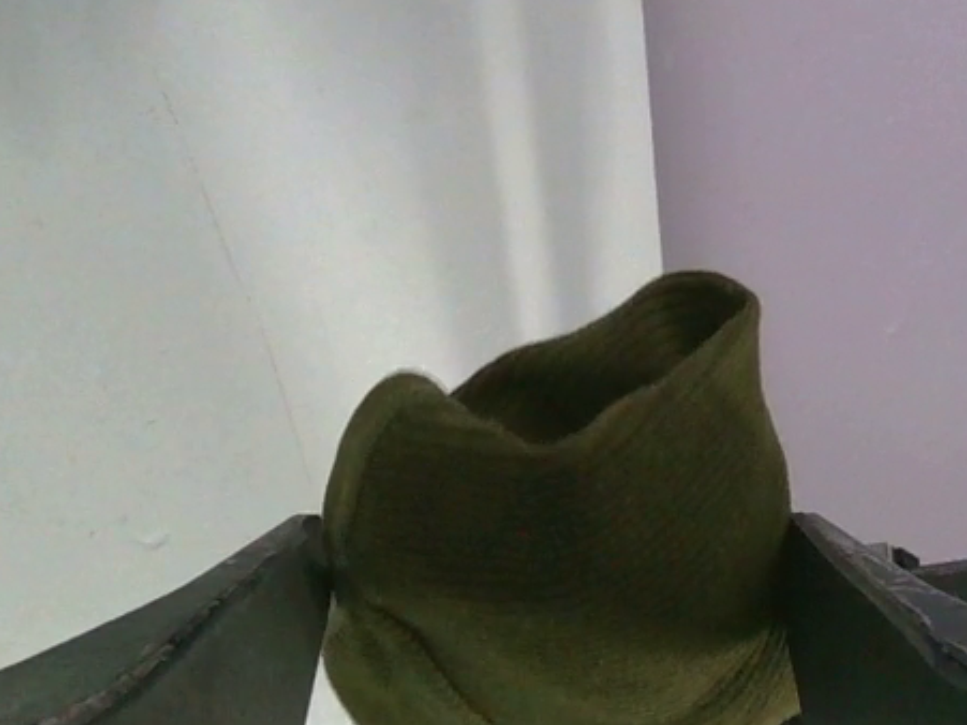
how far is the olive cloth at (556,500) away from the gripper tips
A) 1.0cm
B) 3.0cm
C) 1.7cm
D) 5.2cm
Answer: B
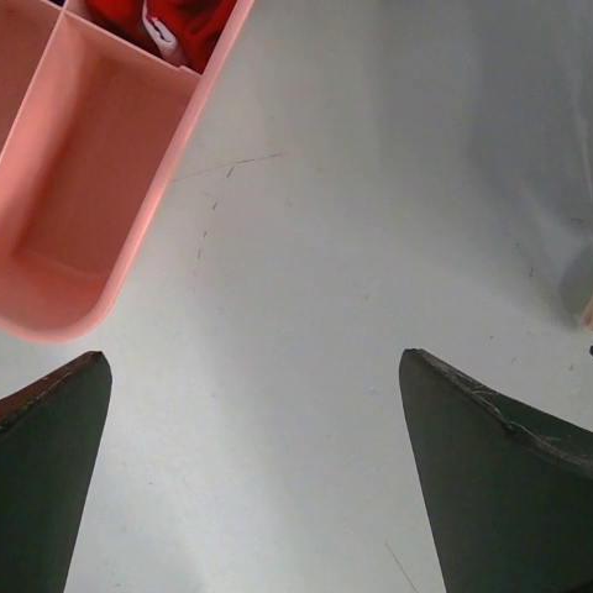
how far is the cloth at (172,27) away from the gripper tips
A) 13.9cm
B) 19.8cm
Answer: A
